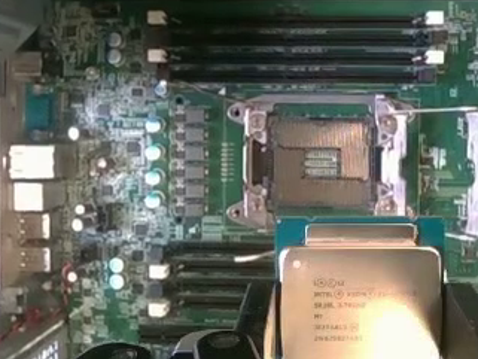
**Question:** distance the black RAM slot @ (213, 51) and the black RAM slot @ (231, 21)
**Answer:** 19 millimetres.

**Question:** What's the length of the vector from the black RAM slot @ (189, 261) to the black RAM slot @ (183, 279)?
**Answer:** 10 millimetres.

